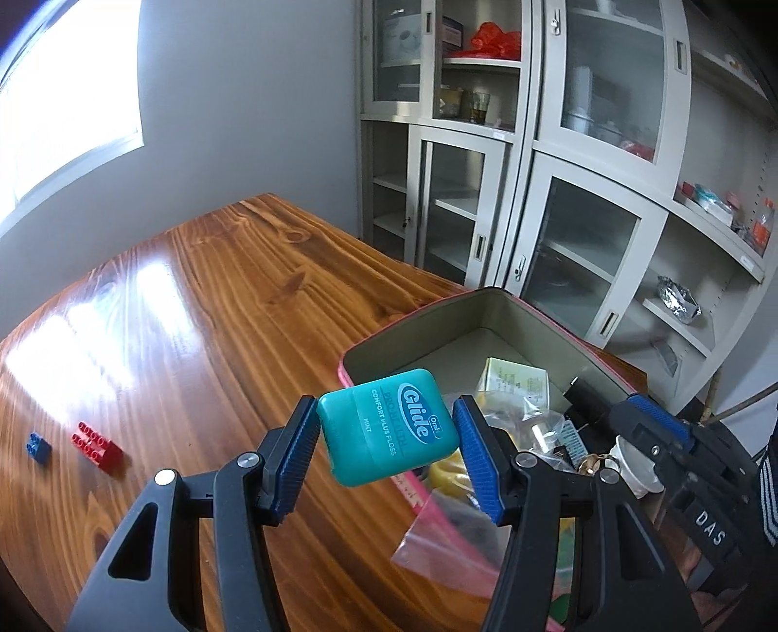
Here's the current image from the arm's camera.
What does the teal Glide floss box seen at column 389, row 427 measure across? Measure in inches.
1.9 inches

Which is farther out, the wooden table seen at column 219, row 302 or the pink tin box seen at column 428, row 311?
the wooden table

